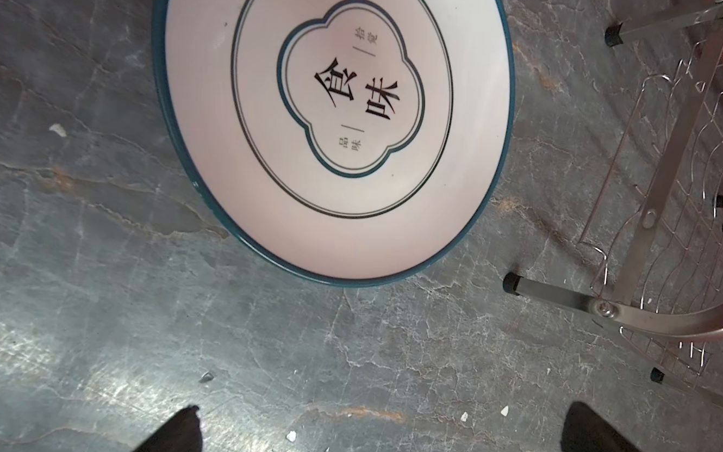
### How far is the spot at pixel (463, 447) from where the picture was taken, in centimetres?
29.8 centimetres

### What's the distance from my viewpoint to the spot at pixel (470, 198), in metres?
0.229 metres

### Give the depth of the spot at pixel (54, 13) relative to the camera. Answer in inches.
6.0 inches

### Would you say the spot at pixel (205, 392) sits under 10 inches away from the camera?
Yes

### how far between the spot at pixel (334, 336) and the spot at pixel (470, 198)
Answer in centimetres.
11.8 centimetres

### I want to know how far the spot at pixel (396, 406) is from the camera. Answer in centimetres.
26.0 centimetres

